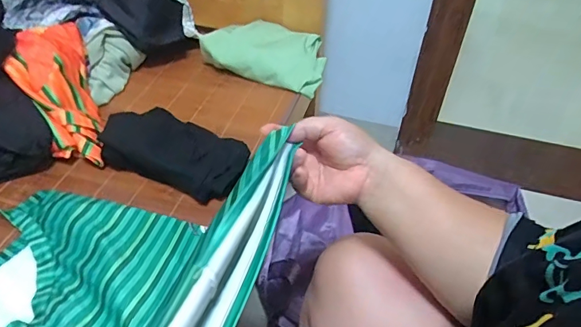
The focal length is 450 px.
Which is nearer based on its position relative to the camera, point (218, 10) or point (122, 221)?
point (122, 221)

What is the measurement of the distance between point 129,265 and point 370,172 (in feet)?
1.002

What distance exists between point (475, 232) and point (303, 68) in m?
0.483

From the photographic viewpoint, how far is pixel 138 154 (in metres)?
0.608

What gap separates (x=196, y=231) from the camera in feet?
1.850

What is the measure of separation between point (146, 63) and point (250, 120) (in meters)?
0.270

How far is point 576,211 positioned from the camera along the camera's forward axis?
1.252 metres

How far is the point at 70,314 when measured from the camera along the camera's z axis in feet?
1.591

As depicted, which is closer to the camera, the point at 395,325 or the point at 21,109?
the point at 395,325

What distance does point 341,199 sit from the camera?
0.438 m

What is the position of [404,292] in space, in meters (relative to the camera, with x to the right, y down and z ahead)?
(0.117, 0.133, 0.466)

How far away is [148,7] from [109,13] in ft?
0.245

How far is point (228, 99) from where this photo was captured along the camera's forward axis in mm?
770

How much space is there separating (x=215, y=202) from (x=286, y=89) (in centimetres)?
28.3

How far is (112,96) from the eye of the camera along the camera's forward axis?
0.787 meters

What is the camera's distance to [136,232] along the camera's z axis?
0.564m

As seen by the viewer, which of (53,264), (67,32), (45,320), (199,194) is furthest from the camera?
(67,32)

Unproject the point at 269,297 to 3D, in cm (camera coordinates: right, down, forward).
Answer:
(-3.9, 24.4, 82.5)

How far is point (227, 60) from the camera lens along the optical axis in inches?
32.28

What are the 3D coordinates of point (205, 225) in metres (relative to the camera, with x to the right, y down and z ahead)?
(-0.108, 0.079, 0.577)

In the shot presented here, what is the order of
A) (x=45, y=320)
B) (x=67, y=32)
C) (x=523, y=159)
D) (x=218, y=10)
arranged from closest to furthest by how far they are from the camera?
(x=45, y=320), (x=67, y=32), (x=218, y=10), (x=523, y=159)

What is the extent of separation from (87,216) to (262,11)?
0.573m
